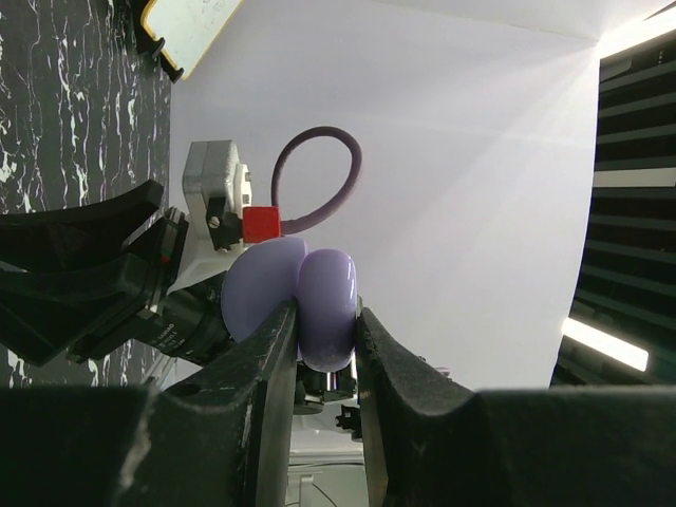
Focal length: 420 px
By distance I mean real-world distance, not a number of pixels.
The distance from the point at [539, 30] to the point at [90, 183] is 0.980 metres.
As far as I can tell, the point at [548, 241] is 0.965 metres from the camera.
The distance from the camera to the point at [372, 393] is 0.091 metres.
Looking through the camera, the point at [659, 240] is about 2.126 metres away.
